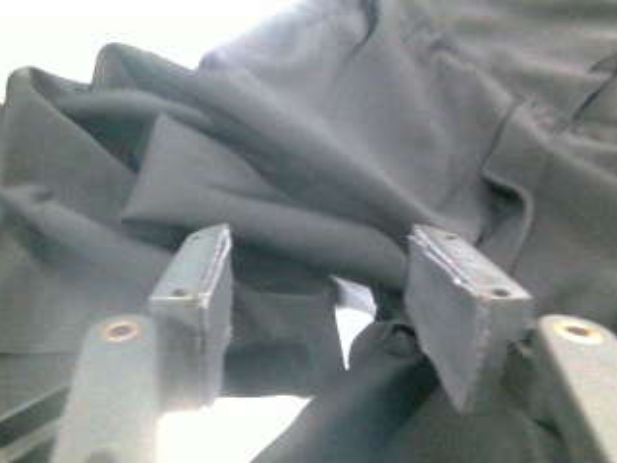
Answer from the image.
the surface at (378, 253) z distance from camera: 136 millimetres
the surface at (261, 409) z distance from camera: 120 millimetres
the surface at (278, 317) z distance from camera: 134 millimetres
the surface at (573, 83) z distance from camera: 220 millimetres
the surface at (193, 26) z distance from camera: 250 millimetres
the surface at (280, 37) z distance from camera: 239 millimetres
